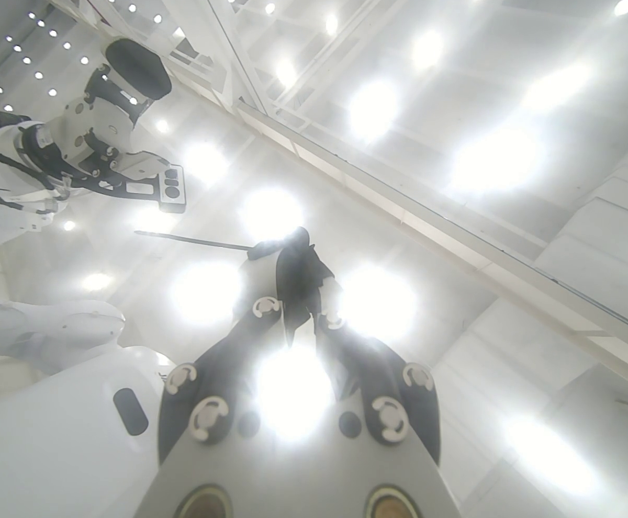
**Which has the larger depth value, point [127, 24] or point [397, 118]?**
point [127, 24]

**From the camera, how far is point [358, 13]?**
about 4.50m

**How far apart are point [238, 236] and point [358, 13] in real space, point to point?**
about 5.11m

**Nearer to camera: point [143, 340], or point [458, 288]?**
point [458, 288]

